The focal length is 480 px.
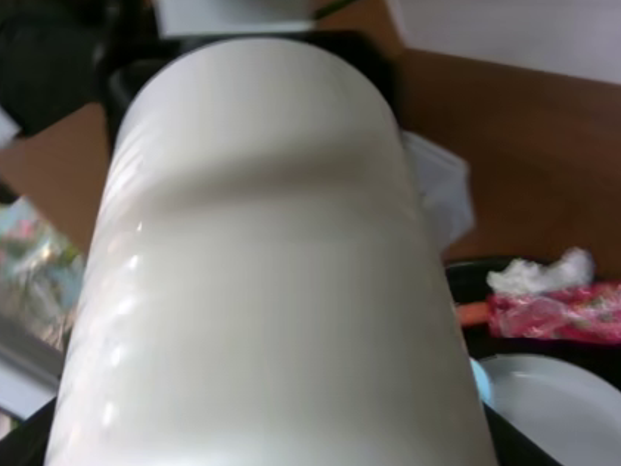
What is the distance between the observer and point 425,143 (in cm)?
63.0

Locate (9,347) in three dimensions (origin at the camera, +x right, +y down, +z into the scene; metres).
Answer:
(-0.248, 0.095, 0.369)

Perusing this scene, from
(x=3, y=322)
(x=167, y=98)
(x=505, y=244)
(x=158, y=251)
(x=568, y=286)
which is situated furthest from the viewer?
(x=505, y=244)

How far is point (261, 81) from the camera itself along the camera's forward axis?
0.285ft

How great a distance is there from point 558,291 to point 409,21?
0.718 meters

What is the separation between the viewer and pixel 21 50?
0.201m

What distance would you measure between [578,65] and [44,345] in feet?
2.592

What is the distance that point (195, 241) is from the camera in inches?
2.55

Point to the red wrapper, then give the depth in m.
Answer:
(556, 311), 0.486 m

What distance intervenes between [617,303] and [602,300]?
0.011m

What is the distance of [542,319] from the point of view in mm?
490

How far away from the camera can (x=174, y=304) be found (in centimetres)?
5.9

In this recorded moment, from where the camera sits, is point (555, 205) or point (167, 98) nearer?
point (167, 98)

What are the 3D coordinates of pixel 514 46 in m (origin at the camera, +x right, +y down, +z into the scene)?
(0.330, -0.306, 0.817)

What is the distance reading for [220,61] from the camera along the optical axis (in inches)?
3.61

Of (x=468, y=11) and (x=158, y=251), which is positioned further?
(x=468, y=11)

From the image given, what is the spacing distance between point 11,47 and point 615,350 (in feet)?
1.700

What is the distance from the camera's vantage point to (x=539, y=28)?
2.467 ft
